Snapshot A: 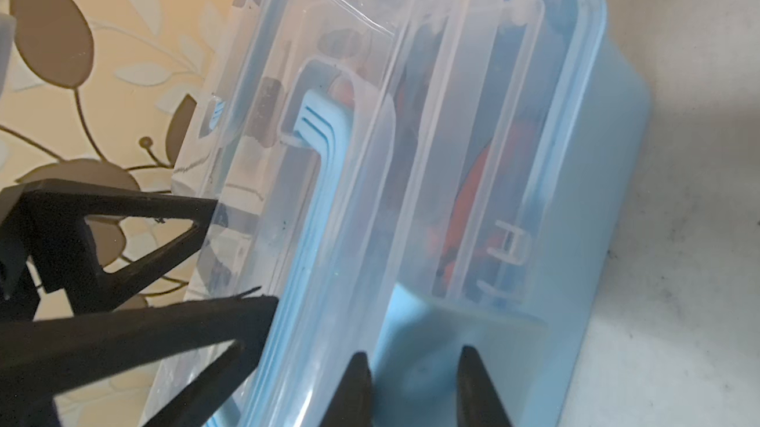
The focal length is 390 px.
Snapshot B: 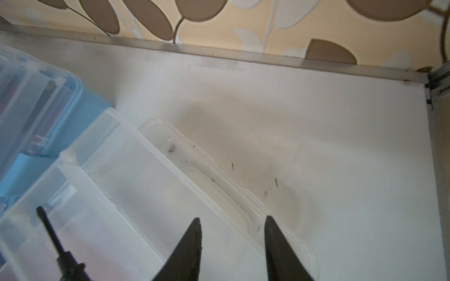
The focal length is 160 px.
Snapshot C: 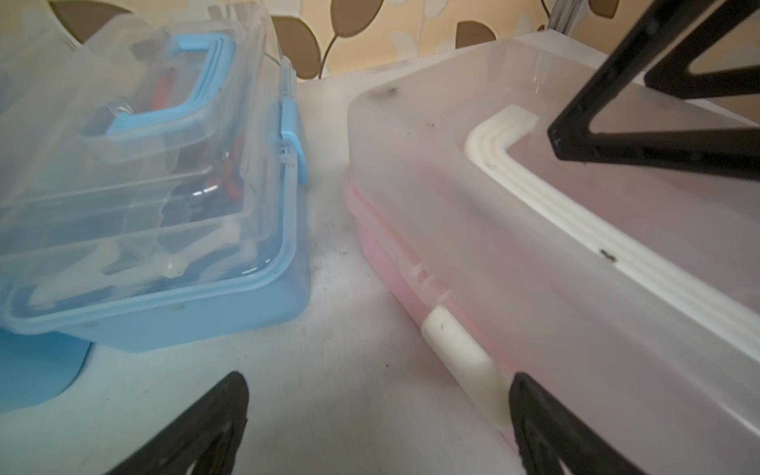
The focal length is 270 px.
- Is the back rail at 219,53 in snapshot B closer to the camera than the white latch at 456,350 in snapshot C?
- No.
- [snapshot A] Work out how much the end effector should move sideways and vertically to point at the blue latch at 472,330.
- Right: 1.8 centimeters, up: 0.7 centimeters.
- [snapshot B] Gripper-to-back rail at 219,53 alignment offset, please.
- Left: 1.7 centimeters, up: 9.0 centimeters.
